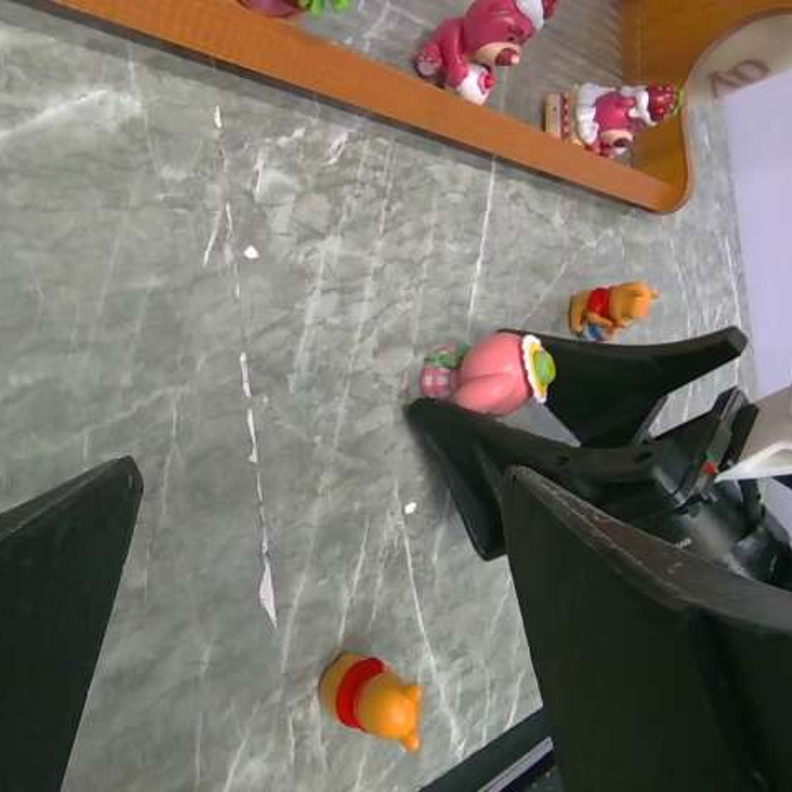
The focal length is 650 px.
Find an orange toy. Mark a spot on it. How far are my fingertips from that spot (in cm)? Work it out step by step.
Where the fingertips would meet: at (316, 477), depth ≈ 14.9 cm
Orange toy: at (373, 702), depth ≈ 24.8 cm
Ahead = object depth - fingertip depth = 24.8 - 14.9 = 9.9 cm
Right of the fingertips ≈ 1.8 cm
Down from the fingertips ≈ 9.9 cm
Straight-line distance = √(ahead² + right² + down²) = √(9.9² + 1.8² + 9.9²) = 14.1 cm
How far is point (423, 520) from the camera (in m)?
0.322
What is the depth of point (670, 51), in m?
0.482
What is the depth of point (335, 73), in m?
0.276
